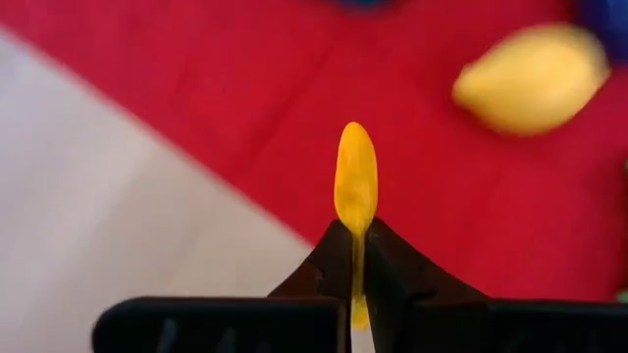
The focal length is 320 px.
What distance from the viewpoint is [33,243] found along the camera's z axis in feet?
0.48

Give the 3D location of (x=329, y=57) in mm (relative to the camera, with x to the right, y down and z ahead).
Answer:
(6, -65, 168)

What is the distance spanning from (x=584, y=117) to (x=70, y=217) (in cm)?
25.9

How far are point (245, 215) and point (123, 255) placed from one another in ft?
0.19

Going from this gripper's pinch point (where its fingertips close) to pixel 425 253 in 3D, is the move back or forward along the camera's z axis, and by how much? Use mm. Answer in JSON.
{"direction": "forward", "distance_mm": 40}

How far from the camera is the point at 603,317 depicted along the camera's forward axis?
0.04 m

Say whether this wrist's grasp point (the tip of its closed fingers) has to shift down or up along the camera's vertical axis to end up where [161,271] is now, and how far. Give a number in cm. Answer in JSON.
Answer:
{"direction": "down", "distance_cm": 2.3}

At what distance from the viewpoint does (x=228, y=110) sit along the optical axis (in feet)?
0.54

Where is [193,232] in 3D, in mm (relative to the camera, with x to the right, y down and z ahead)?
(-58, 25, 148)

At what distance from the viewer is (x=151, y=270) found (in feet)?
0.47

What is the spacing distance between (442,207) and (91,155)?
6.81 inches

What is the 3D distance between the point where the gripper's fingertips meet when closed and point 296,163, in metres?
0.06

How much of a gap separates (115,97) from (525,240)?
0.711 feet

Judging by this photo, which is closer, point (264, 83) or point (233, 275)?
point (233, 275)

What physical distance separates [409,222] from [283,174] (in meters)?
0.07

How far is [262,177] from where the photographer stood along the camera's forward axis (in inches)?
6.11

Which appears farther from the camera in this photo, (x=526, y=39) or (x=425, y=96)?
(x=425, y=96)

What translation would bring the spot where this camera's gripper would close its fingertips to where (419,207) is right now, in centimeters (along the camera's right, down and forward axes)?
(3.9, -0.6, 4.4)

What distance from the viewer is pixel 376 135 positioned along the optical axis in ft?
0.53

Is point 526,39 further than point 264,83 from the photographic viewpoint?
No

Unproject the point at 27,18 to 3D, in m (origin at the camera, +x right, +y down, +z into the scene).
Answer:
(-0.153, -0.086, 0.167)

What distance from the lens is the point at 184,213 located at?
0.15 m

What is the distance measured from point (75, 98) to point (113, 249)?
0.08 meters

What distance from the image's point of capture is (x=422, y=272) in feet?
0.22

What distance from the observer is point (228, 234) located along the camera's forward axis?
0.485ft
